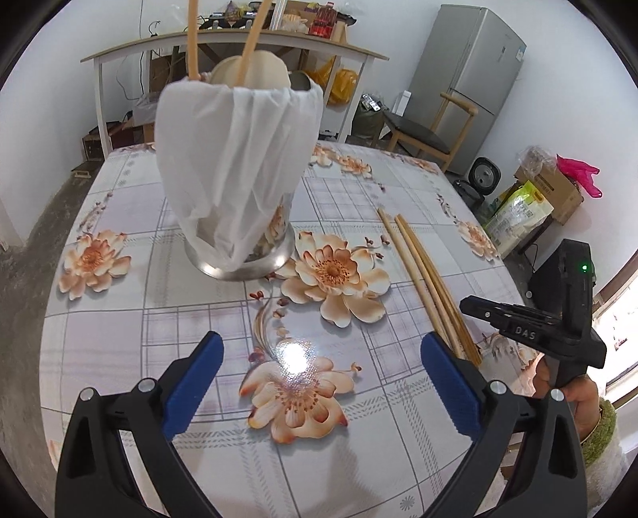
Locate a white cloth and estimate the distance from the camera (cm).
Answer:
(235, 167), 12.7 cm

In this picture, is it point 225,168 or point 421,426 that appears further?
point 421,426

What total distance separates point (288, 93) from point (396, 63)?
7.615 feet

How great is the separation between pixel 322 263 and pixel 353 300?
0.05 metres

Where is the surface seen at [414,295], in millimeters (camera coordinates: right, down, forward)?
(107, 31, 261)

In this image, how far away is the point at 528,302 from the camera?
3.624ft

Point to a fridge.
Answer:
(471, 68)

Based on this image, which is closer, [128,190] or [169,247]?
[169,247]

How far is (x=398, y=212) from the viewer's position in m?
0.36

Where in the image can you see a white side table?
(223, 36)

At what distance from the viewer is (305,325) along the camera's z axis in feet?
0.69

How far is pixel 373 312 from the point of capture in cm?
23.4

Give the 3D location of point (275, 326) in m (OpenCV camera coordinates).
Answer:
(-0.037, 0.049, 0.201)

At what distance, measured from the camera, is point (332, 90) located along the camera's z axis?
1.41 metres

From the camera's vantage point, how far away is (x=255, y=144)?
0.12m

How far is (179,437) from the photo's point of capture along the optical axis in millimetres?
122

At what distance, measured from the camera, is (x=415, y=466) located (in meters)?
0.14

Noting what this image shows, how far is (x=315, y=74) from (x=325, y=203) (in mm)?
1645

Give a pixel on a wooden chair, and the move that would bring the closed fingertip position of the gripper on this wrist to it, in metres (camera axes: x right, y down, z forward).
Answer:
(434, 130), offset (0.719, -0.901, 1.110)

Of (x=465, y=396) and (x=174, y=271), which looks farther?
(x=174, y=271)

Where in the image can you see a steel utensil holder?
[242, 271]

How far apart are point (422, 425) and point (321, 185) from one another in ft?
1.08
